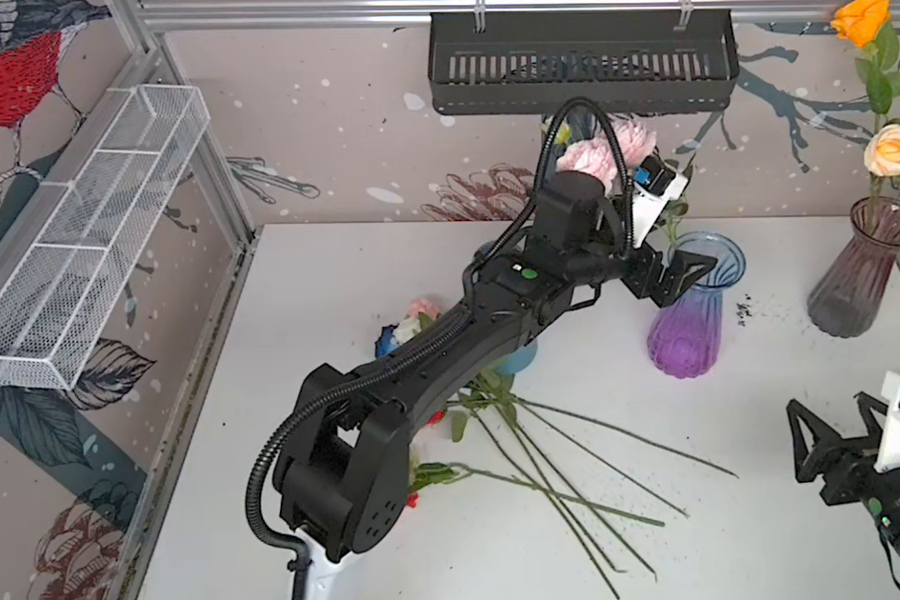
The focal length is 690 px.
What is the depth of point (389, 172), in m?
1.216
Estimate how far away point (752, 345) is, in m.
1.095
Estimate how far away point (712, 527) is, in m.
0.891
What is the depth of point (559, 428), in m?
0.986
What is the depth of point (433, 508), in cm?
90.5
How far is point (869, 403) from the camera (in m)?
0.717
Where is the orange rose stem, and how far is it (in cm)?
(862, 19), 90.5 cm
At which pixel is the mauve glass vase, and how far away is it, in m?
(844, 301), 1.062 m
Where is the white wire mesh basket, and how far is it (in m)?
(135, 146), 0.919 m
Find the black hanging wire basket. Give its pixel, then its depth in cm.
(525, 68), 109.7 cm
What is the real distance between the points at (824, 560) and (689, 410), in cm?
25.7
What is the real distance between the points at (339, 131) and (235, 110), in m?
0.161
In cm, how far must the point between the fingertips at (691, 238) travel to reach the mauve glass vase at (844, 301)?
37.5
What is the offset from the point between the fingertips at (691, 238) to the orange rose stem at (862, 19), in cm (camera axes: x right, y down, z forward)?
23.9, -29.1, 7.3
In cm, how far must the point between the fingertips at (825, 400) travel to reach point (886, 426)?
10.7
